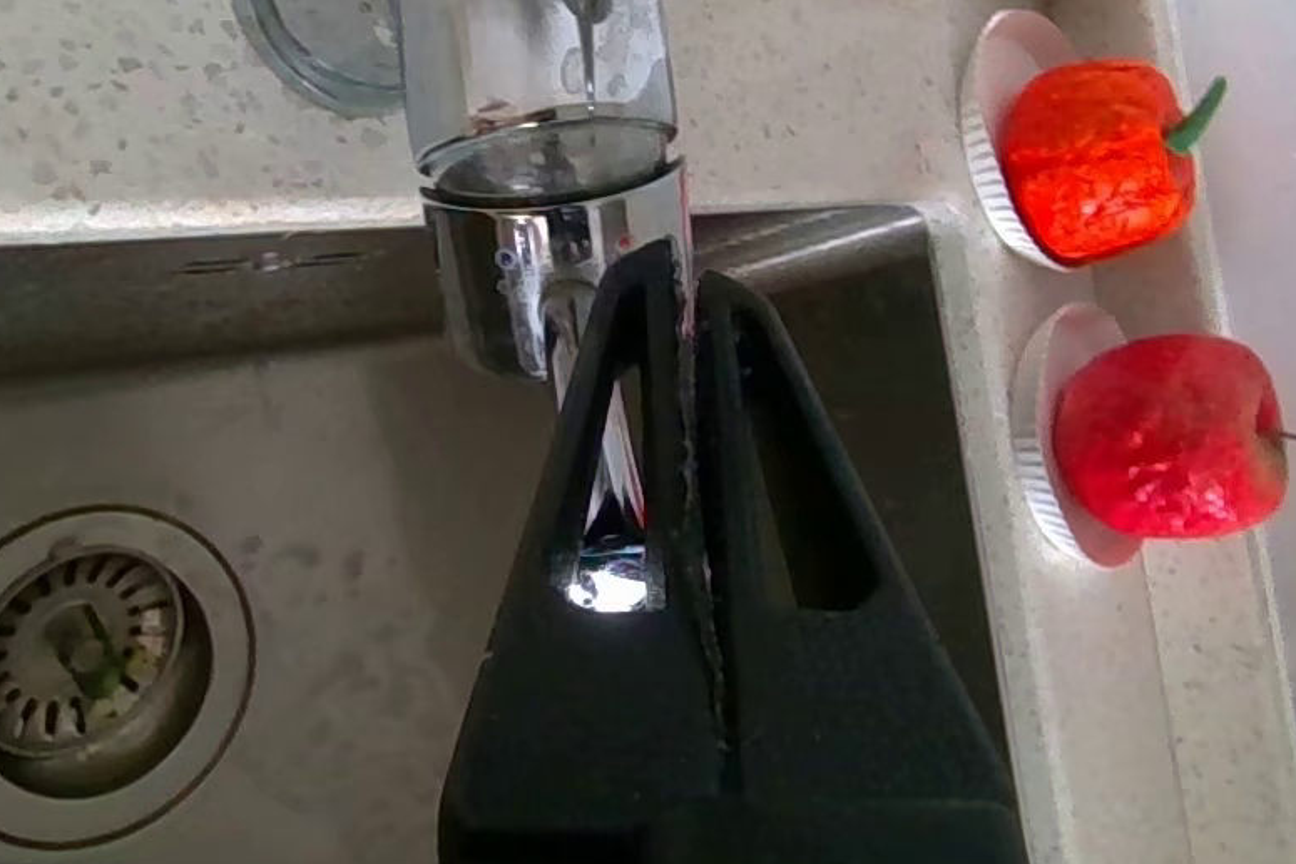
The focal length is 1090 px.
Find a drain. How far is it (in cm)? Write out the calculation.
Location: (87, 649)
Edge pixels: (83, 510), (83, 844)
Size in pixels = 844 - 510 = 334 px
Real size ~ 11.8 cm
Distance from the camera = focal length * real size / size in pixels = 1090 * 11.8 / 334 = 38.5 cm
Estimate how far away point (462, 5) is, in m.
0.162
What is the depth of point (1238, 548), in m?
0.436
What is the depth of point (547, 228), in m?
0.160
